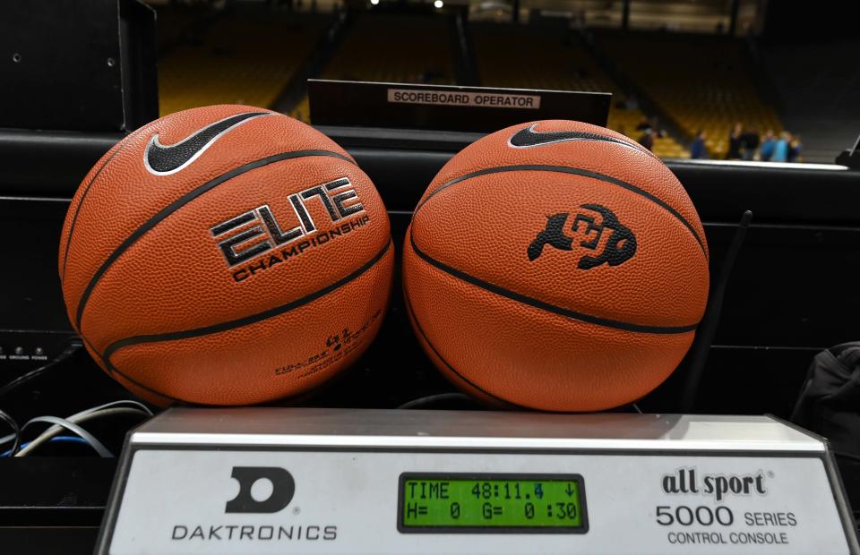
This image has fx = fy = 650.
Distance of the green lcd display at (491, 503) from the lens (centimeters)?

around 41.5 centimeters

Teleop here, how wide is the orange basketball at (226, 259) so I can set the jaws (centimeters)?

around 23.6 centimeters

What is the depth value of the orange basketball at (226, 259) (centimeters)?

around 44.5 centimeters

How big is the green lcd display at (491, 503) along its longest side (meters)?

around 0.117 meters

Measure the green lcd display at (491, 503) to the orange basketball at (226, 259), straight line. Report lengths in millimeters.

around 239 millimeters

